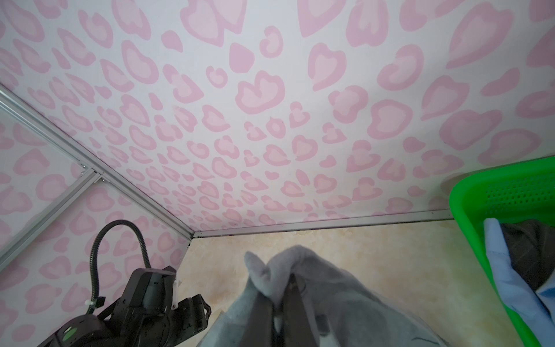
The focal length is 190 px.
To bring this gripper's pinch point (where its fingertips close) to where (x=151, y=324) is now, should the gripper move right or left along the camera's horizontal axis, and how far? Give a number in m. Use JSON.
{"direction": "left", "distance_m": 0.211}

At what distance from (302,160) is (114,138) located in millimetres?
515

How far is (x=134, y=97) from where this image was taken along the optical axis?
0.43 m

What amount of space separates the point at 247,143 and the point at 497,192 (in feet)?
1.56

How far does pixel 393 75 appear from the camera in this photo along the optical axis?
288mm

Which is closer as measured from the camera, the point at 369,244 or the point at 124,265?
the point at 369,244

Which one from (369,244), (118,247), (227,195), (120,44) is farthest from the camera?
(118,247)

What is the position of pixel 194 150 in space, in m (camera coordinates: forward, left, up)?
(0.496, 0.206, 0.058)

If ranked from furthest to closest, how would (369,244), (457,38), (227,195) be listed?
(227,195) > (369,244) > (457,38)

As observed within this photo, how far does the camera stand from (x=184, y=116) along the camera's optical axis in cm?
43.2

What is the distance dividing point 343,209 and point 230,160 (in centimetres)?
32.1

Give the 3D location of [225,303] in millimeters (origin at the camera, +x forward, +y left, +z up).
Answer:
(534, 139, -332)

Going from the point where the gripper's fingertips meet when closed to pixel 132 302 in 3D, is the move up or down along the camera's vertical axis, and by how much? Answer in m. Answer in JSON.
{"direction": "down", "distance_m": 0.144}

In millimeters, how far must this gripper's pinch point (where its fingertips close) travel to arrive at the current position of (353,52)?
307

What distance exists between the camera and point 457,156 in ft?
1.14

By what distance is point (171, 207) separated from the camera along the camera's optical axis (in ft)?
2.44

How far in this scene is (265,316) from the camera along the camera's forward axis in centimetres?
6.6

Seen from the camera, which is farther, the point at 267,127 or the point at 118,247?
the point at 118,247

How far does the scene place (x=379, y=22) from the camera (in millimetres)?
252

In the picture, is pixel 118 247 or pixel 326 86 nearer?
pixel 326 86

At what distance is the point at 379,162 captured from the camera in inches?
15.58

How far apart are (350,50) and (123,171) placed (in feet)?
2.36

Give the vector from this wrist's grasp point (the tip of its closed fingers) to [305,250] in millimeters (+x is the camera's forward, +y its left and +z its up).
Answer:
(9, -17, 12)

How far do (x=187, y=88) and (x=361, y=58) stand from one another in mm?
314

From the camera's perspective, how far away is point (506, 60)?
0.25m

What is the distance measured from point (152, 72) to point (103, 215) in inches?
19.75

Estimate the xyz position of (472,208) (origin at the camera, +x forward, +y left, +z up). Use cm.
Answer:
(35.5, -36.0, -5.8)
